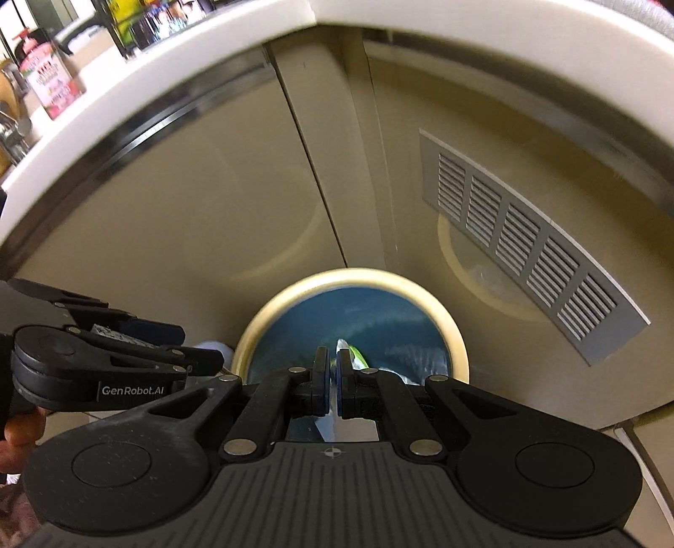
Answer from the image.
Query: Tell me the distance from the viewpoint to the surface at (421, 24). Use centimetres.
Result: 13.6 centimetres
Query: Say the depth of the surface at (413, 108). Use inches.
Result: 9.2 inches
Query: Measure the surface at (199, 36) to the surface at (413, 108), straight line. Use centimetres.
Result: 18.9 centimetres
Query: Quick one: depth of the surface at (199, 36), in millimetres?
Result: 179 millimetres
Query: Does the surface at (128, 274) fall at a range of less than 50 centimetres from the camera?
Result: yes
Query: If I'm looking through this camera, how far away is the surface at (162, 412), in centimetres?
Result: 6.7 centimetres
